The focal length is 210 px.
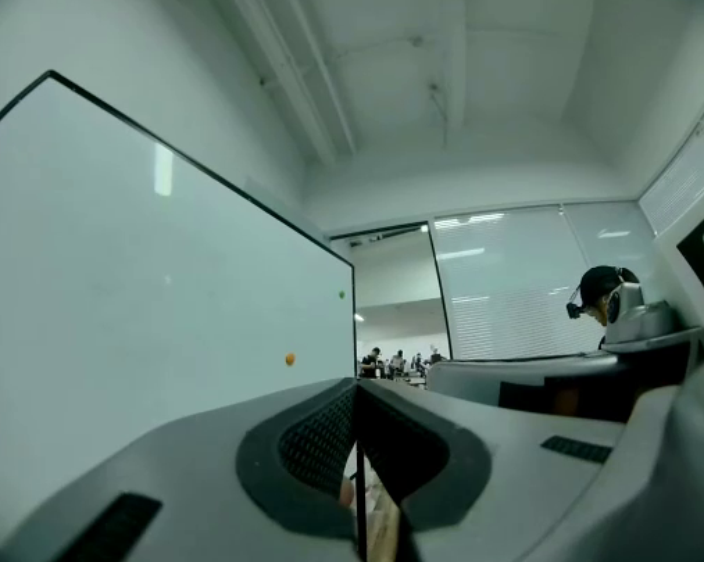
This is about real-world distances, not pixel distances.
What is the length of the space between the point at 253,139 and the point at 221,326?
61.31 inches

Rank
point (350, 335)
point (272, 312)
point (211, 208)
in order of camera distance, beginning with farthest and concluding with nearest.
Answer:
point (350, 335), point (272, 312), point (211, 208)

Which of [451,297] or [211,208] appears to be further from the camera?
[451,297]

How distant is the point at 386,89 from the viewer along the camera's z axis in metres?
1.603

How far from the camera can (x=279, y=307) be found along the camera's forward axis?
55.8cm

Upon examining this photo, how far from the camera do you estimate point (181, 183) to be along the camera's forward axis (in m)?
0.363

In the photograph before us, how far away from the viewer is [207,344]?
0.366m

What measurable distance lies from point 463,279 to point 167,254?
5.419ft

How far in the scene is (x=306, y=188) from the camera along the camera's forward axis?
7.053 feet

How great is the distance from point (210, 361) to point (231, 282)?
180 mm

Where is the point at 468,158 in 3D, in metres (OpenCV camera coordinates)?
(1.162, -1.219, 1.749)

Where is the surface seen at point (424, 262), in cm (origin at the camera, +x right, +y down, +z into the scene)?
(122.4, -30.5, 343.3)

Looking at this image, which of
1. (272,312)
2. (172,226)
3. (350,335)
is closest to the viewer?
(172,226)

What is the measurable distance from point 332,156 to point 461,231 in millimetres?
1525

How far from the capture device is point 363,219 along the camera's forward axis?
6.047 ft

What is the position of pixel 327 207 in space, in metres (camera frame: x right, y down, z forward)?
(-0.248, -0.728, 1.993)

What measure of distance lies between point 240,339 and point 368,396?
43.8 centimetres

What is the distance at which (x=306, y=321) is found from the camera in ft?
2.095

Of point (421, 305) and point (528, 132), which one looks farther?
point (421, 305)

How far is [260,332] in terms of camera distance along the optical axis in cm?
48.6

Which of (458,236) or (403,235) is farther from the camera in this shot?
(403,235)

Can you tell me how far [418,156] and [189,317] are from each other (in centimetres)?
230.2

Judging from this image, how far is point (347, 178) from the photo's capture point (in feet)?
6.731
